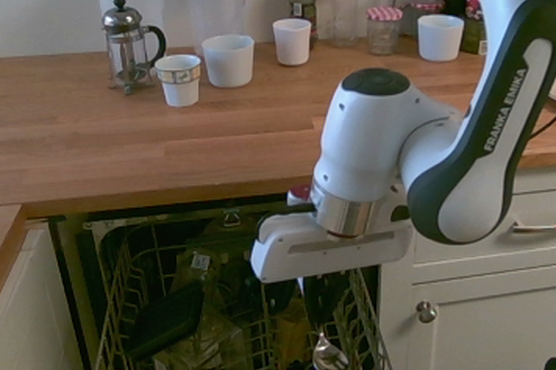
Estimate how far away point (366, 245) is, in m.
0.765
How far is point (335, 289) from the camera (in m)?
0.792
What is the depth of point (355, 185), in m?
0.681
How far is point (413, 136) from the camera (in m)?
0.681
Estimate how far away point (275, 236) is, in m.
0.698
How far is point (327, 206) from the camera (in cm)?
70.0
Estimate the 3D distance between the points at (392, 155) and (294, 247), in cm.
15.9
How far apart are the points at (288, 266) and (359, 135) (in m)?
0.188
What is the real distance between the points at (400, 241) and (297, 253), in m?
0.142
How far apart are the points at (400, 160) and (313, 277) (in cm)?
19.7
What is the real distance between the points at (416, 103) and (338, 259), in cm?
22.3
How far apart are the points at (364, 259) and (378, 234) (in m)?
0.037
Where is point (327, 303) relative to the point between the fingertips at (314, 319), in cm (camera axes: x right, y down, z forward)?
1.6, -2.7, -2.3
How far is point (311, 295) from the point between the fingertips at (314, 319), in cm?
5.5
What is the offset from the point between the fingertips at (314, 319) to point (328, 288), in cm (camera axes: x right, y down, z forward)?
1.8, -5.0, -3.2
